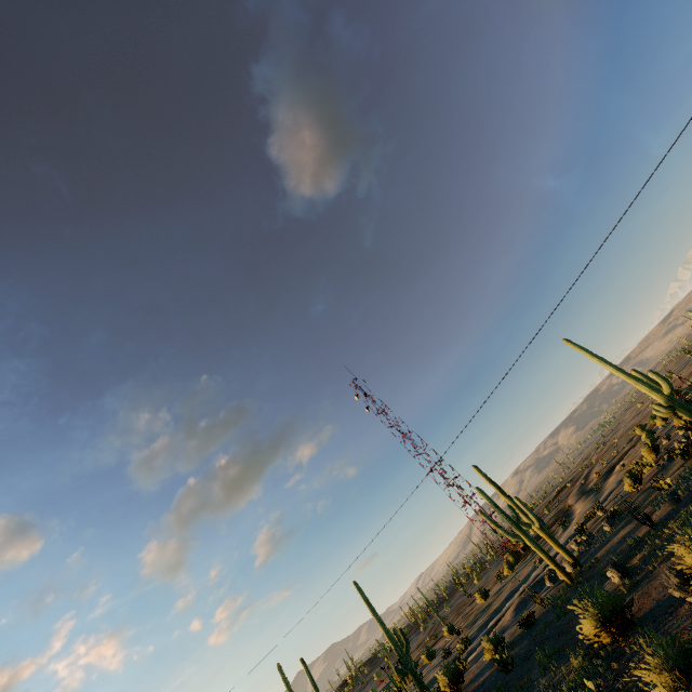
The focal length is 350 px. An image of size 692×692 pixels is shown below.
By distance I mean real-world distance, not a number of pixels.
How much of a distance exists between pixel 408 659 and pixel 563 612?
36.5ft

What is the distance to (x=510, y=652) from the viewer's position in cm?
2245

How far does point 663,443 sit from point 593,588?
104ft

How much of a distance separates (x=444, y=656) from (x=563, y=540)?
66.5 feet

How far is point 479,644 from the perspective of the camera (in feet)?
109

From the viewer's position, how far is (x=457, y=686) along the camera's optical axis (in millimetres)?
23844

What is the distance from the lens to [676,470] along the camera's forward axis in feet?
87.9

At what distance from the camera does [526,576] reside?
44.8 metres

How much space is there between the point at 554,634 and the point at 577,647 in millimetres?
5436

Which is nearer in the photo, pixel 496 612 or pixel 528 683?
pixel 528 683

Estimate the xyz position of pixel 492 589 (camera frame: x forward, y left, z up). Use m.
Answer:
(63.56, -26.91, -44.79)

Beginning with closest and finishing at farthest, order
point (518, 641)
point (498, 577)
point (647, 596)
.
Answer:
point (647, 596) → point (518, 641) → point (498, 577)

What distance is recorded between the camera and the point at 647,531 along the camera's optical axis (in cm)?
2084

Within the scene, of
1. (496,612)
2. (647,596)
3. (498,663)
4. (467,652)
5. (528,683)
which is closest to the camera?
(647,596)

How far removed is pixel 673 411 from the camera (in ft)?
67.5

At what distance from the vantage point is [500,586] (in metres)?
58.5

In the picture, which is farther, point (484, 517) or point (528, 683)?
point (484, 517)

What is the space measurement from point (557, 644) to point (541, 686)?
2.95m

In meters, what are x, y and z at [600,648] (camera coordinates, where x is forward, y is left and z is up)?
(13.97, -10.28, -12.20)

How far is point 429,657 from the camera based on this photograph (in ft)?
161

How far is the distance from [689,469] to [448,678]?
2172 cm

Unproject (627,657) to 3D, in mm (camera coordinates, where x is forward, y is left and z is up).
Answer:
(12086, -9839, -10896)

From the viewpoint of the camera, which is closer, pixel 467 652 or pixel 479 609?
pixel 467 652
